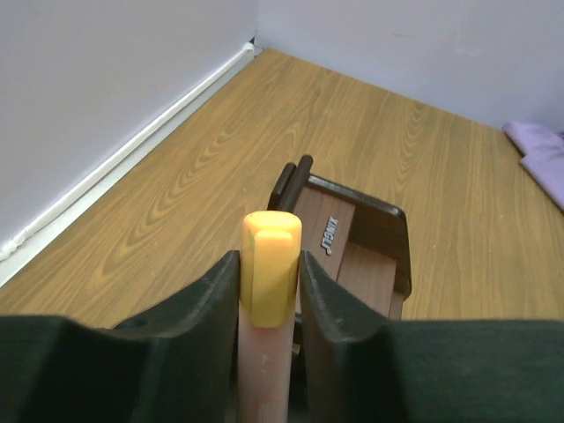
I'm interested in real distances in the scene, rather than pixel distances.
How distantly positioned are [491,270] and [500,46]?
14.90 inches

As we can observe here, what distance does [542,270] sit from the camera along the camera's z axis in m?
0.396

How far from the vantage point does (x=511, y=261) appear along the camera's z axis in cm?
39.9

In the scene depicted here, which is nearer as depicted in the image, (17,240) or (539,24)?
(17,240)

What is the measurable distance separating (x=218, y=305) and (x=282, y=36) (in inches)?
26.53

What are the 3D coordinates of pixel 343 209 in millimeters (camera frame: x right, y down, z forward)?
(40, -4, 235)

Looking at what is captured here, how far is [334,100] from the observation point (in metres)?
0.556

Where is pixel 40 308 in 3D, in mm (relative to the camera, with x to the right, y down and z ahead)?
(-208, 80, 291)

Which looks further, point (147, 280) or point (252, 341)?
point (147, 280)

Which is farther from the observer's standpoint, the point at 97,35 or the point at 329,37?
the point at 329,37

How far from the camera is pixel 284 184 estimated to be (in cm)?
22.8

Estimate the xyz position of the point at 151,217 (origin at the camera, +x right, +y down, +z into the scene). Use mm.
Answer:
(-141, 2, 365)

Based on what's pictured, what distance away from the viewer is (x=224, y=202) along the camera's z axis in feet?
1.288

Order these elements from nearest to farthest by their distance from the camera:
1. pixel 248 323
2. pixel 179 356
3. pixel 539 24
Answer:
1. pixel 179 356
2. pixel 248 323
3. pixel 539 24

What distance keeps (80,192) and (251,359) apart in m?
0.324

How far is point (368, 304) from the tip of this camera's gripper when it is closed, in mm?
119

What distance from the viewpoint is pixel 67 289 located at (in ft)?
0.999

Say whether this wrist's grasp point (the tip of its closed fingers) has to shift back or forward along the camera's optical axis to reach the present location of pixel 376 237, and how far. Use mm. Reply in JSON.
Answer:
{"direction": "forward", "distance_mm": 108}

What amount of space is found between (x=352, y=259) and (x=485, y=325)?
23.0cm

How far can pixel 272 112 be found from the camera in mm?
512

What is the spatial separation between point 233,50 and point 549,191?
546mm

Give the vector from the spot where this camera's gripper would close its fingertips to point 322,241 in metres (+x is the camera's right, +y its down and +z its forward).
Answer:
(0.030, -0.003, 0.065)

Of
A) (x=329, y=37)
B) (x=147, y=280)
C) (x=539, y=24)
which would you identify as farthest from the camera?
(x=329, y=37)

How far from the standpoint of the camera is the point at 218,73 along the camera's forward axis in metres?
0.565

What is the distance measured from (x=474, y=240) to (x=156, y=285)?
361mm

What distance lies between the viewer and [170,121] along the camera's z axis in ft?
1.540

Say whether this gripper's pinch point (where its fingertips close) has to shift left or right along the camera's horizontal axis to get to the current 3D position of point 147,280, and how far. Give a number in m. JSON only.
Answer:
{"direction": "left", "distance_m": 0.121}
